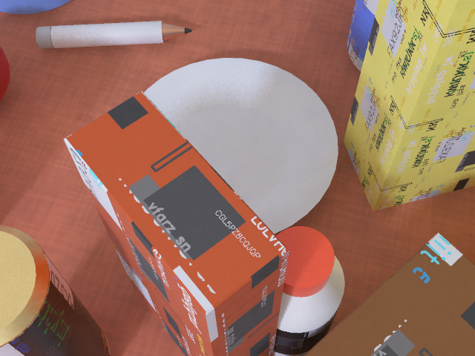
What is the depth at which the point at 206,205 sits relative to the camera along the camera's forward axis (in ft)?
0.71

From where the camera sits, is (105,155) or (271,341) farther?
(271,341)

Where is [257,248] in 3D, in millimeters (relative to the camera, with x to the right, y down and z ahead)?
(7, 24, 207)

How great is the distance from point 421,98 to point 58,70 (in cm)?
28.2

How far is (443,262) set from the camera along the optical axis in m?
0.30

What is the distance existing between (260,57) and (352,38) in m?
0.07

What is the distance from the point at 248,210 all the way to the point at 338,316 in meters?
0.18

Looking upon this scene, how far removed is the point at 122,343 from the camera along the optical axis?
0.36m

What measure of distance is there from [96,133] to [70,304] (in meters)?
0.09

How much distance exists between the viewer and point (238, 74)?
44.1 cm

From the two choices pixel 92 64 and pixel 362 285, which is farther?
pixel 92 64

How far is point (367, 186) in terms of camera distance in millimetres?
399

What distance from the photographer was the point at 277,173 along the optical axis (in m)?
0.41

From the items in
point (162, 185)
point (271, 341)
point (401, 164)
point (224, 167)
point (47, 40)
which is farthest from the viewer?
point (47, 40)

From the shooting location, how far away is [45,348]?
0.26 meters

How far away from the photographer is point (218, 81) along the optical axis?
0.44 metres

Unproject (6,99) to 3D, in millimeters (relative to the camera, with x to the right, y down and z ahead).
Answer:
(-169, -57, 449)
